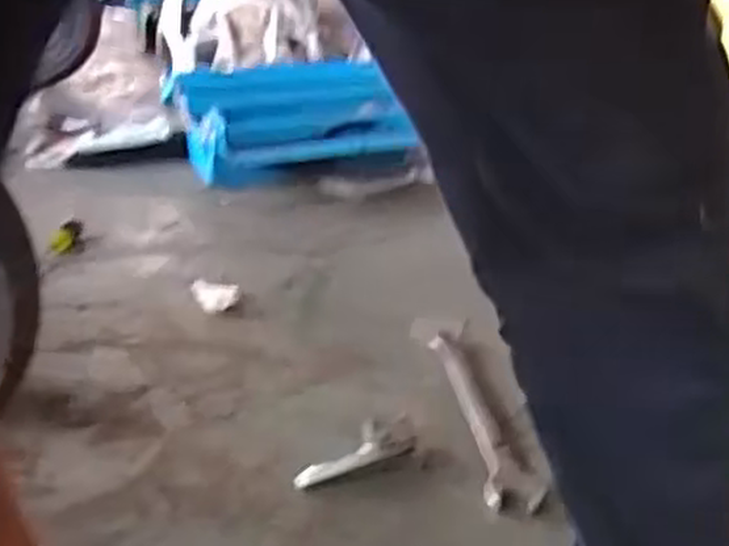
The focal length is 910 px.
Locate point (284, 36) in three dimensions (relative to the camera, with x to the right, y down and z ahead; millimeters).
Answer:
(-209, -616, 2387)

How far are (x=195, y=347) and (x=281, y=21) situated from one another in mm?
1353

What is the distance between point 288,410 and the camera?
3.605ft

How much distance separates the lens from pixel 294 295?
144.1cm

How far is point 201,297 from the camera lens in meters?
1.362

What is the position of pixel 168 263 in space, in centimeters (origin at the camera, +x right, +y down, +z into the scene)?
(-34.9, -1.6, 162.4)

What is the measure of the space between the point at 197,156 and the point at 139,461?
986 millimetres

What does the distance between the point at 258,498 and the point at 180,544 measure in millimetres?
98

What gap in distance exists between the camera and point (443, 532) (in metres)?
0.913

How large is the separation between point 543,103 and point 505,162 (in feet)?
0.124

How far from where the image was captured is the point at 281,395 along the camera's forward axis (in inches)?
45.96

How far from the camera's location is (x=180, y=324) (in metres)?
1.326

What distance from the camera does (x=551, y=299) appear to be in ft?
1.667

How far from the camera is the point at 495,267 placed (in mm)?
531

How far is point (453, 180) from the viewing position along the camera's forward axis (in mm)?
531

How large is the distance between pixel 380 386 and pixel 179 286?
0.393 meters

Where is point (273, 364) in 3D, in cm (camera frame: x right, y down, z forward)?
(-12.5, 12.7, 124.7)
